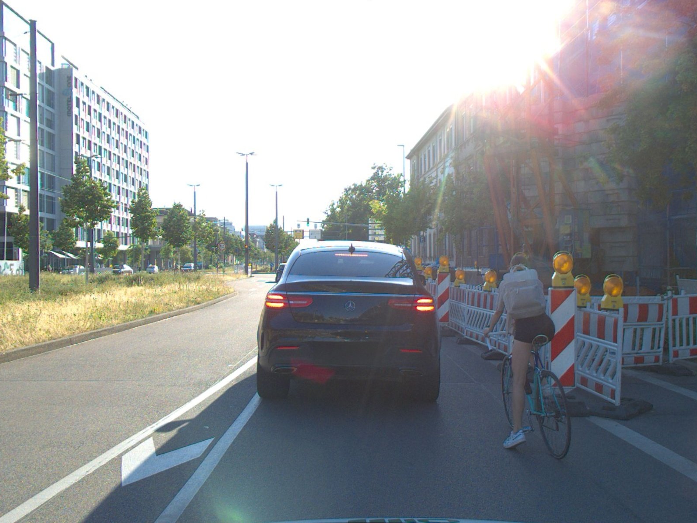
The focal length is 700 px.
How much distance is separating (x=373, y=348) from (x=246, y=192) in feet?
223

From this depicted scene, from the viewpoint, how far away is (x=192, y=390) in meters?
8.30

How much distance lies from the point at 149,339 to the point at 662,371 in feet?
29.4

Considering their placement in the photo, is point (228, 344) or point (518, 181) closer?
point (228, 344)

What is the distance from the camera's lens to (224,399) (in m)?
7.91

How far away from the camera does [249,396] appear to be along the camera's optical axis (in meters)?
7.97

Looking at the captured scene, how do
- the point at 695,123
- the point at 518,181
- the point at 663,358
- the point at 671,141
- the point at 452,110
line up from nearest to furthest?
the point at 663,358, the point at 695,123, the point at 671,141, the point at 518,181, the point at 452,110

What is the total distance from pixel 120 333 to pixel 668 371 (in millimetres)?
10254

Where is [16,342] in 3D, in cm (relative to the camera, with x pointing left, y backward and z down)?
(533, -1144, 123)

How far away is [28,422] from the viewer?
6649 millimetres

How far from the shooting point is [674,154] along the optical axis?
11874 mm

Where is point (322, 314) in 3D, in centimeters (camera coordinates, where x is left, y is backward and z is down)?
(26, -701, 51)

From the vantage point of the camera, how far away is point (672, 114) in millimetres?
11217

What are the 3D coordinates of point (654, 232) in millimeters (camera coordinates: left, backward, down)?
(-7881, -17899, -714)

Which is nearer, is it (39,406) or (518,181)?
(39,406)

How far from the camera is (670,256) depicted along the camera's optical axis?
20464 millimetres

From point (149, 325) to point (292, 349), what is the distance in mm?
9922

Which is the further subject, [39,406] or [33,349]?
[33,349]

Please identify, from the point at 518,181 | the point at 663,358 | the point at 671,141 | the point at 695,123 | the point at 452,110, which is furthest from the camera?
the point at 452,110

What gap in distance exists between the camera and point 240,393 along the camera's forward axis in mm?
8101

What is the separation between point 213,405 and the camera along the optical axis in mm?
7572

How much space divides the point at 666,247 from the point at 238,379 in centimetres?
1258

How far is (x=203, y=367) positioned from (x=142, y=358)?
132cm
